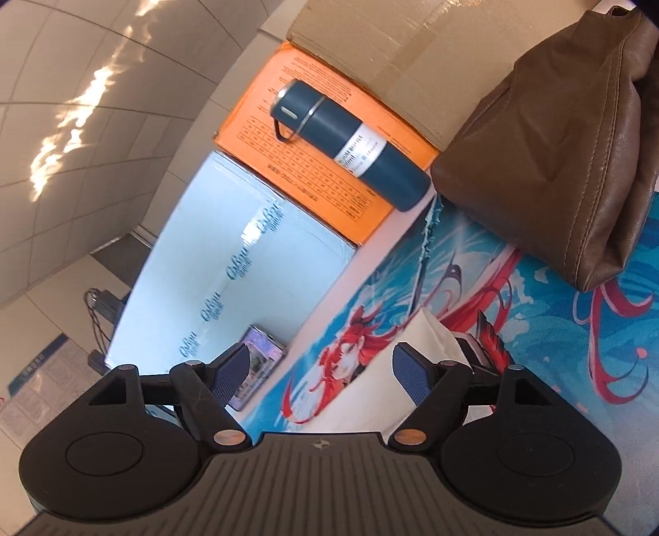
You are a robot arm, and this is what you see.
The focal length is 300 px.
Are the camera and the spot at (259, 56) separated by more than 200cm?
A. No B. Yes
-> B. Yes
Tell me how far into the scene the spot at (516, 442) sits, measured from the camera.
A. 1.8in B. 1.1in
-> A. 1.8in
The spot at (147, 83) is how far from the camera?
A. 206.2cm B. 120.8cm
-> A. 206.2cm
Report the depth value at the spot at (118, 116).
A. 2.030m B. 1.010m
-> A. 2.030m
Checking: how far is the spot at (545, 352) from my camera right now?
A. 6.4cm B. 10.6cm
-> B. 10.6cm
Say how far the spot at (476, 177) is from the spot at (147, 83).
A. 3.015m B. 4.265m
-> A. 3.015m
